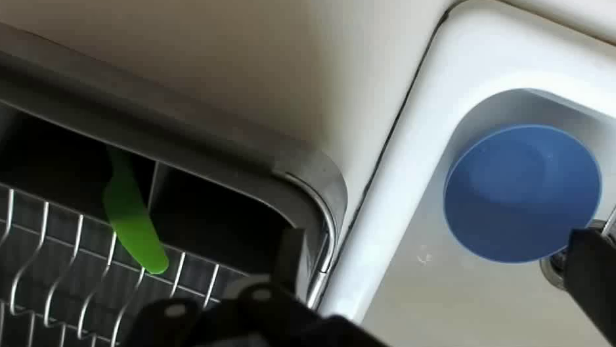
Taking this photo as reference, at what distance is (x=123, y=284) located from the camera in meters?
0.456

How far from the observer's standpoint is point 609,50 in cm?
33.8

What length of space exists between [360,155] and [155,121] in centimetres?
16.8

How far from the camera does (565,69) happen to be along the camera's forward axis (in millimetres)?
342

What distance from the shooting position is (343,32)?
1.244ft

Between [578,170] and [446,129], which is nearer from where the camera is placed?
[446,129]

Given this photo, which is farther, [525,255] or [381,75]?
[525,255]

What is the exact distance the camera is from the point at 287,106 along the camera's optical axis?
16.19 inches

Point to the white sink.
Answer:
(405, 233)

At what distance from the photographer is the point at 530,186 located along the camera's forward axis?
0.583 meters

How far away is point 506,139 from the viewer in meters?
0.566

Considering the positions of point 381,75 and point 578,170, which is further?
point 578,170

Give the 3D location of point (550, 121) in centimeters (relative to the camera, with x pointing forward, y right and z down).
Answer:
(54.4, 28.2, -6.0)

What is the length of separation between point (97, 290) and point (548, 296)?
21.91 inches

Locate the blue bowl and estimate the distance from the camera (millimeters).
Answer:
(524, 194), 588 millimeters

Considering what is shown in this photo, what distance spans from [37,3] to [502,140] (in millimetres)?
490

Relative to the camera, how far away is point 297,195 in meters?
0.320

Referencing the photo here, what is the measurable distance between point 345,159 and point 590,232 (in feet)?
0.919

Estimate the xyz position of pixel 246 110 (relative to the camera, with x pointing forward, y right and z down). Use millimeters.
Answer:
(420, -52, -54)
